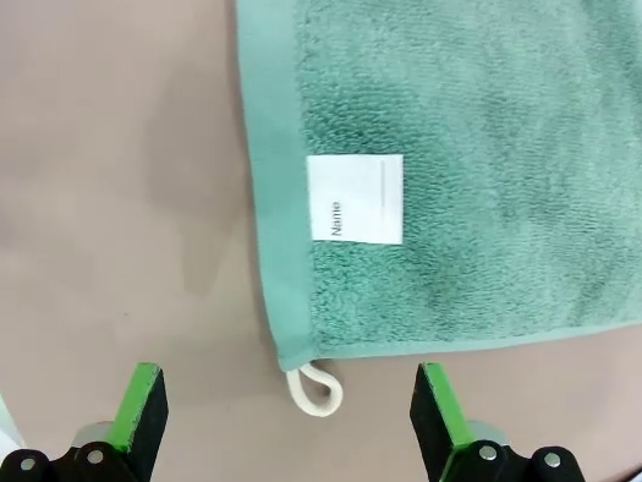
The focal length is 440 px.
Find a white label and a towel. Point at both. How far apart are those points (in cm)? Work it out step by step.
White label: pixel (354, 200), depth ≈ 15.0 cm
Towel: pixel (467, 146), depth ≈ 14.2 cm
Gap in the image plane ≈ 4.5 cm
Depth gap = 15.0 − 14.2 = 0.8 cm
Straight-line distance = √(gap in the image plane² + depth gap²) = √(4.5² + 0.8²) = 4.6 cm
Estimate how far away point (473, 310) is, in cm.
17.1
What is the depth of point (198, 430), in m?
0.202
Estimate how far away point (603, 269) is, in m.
0.165
